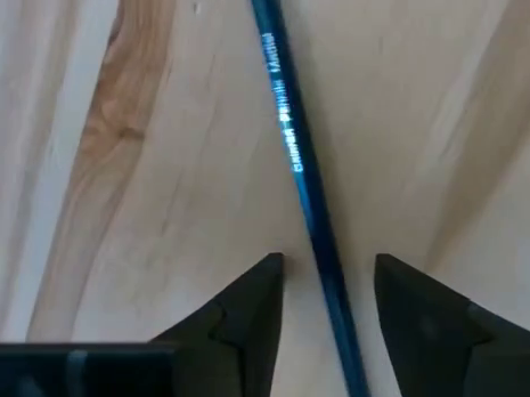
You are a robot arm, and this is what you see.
- To grab the black pen @ column 269, row 18, do I steer left or right? Reply in plain English.
- Left for the black pen @ column 269, row 18.
- what depth is the black pen @ column 269, row 18 at
In cm, please. Reply in plain English.
- Somewhere near 8.9 cm.
